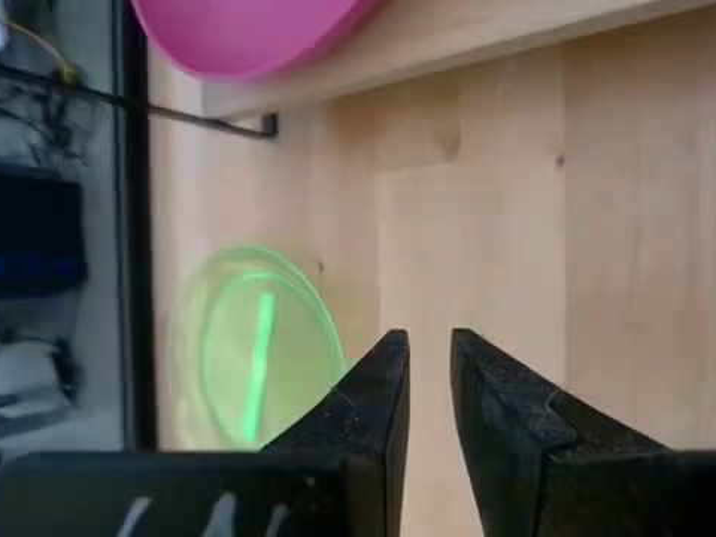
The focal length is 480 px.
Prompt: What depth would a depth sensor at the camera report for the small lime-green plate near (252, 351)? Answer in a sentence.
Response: Seen from the camera, the small lime-green plate near (252, 351) lies at a depth of 0.308 m.

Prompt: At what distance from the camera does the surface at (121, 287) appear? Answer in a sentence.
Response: In this image, the depth of the surface at (121, 287) is roughly 0.362 m.

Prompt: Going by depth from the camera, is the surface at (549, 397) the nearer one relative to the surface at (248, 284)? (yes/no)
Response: yes

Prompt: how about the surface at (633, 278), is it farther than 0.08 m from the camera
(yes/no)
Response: yes

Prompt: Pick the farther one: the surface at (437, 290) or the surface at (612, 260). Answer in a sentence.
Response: As for the surface at (437, 290) and the surface at (612, 260), the farther away is the surface at (437, 290).

